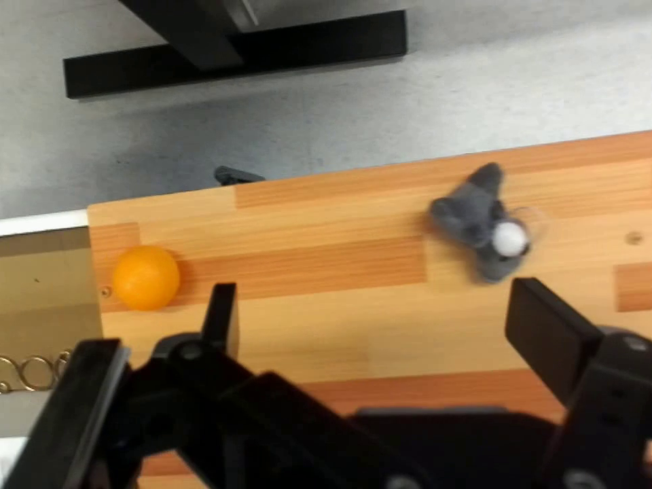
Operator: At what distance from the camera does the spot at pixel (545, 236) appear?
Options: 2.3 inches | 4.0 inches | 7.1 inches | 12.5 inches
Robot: 12.5 inches
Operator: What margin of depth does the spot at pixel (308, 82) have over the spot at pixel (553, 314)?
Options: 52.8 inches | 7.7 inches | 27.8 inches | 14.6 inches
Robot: 27.8 inches
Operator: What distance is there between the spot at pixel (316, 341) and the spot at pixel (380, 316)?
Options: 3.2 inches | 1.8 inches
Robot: 1.8 inches
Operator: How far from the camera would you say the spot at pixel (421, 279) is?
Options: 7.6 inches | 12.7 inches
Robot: 12.7 inches
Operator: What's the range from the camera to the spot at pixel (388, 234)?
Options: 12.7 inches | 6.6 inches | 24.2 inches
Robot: 12.7 inches
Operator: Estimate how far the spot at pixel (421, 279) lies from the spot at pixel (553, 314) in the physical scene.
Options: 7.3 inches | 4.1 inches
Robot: 7.3 inches
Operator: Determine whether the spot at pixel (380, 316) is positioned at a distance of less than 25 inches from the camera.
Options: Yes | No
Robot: Yes
